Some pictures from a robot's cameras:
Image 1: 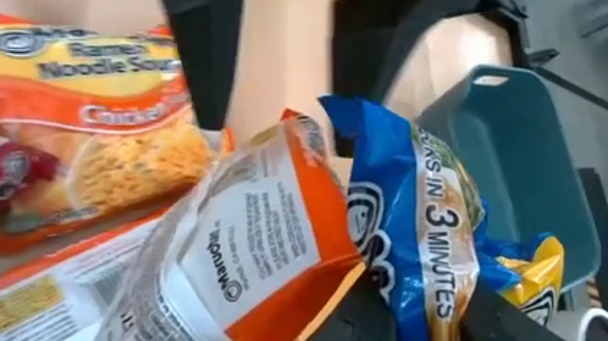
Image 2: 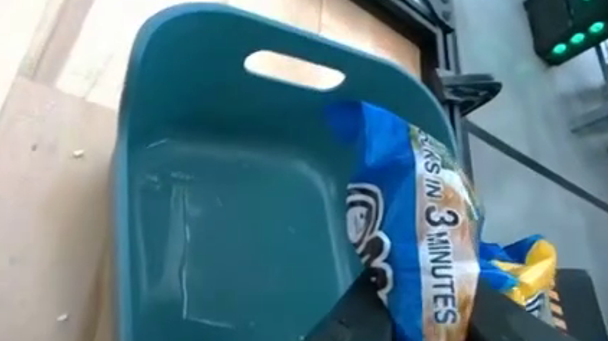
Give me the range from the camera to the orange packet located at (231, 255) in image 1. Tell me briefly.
Roughly 13 centimetres.

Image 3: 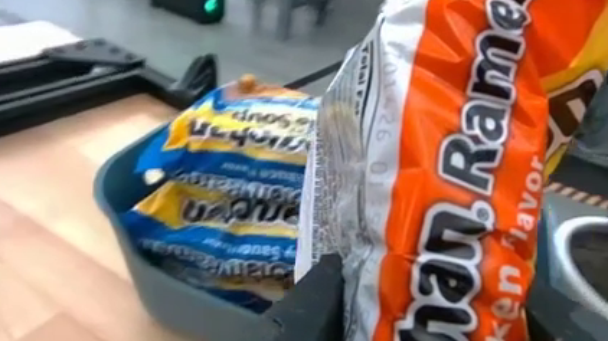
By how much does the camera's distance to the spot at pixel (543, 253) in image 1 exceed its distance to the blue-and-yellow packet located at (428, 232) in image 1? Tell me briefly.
Around 4 centimetres deeper.

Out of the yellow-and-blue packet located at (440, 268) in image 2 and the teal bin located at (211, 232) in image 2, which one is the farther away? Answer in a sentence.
The teal bin is deeper.

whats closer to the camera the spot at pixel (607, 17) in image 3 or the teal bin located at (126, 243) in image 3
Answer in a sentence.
The closer one is the spot at pixel (607, 17) in image 3.

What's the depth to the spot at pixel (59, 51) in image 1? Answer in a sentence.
That's 26 centimetres.

